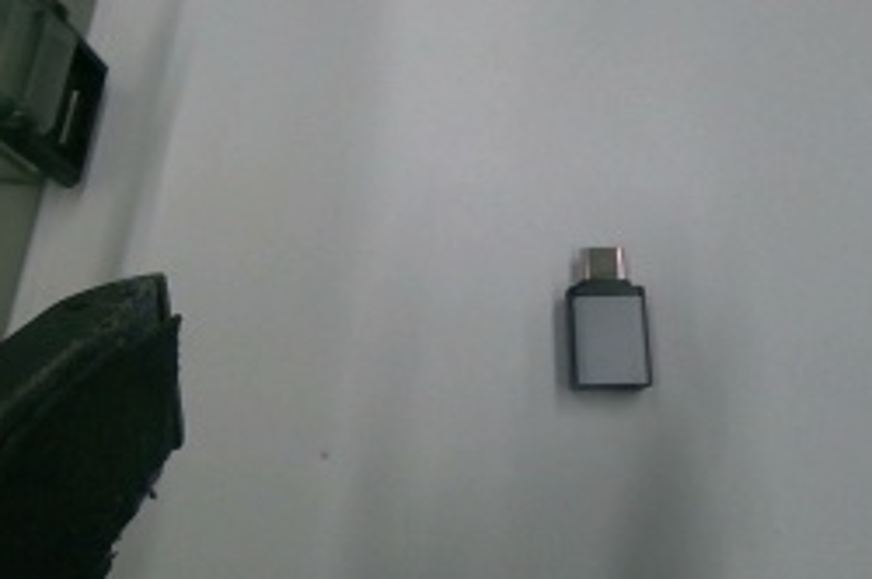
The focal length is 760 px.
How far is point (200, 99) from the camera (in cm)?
16.0
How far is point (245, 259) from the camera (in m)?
0.149
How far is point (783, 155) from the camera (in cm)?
15.5
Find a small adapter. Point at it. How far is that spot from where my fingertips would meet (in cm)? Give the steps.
Where the fingertips would meet: at (535, 305), depth ≈ 11.4 cm
Small adapter: at (601, 298), depth ≈ 13.8 cm
Ahead = object depth − fingertip depth = 13.8 − 11.4 = 2.4 cm
Right of the fingertips ≈ 1.4 cm
Down from the fingertips ≈ 0.0 cm
Straight-line distance = √(ahead² + right² + down²) = √(2.4² + 1.4² + 0.0²) = 2.8 cm
